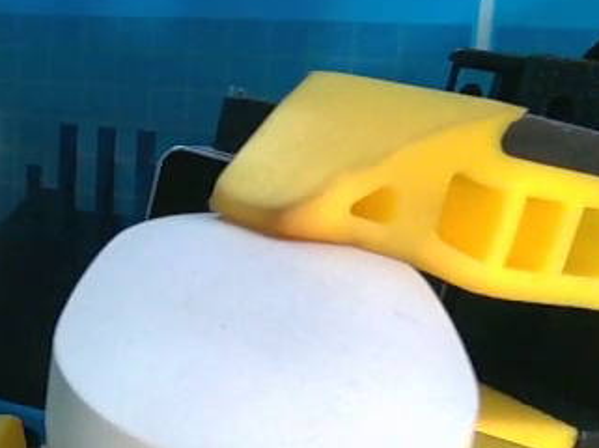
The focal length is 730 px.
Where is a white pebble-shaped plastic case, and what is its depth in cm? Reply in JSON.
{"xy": [264, 400], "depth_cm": 5.8}
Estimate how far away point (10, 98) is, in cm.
74.3
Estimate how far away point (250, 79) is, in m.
0.650
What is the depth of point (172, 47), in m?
0.674
